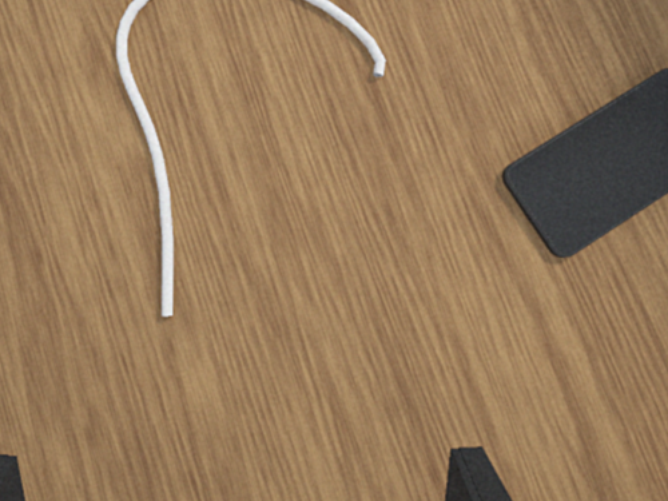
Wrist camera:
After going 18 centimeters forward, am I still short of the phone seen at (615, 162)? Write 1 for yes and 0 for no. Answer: 1
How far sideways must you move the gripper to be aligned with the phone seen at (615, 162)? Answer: 23.3 centimeters right
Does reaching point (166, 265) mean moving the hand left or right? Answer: Left
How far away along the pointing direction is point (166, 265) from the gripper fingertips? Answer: 22.0 centimeters
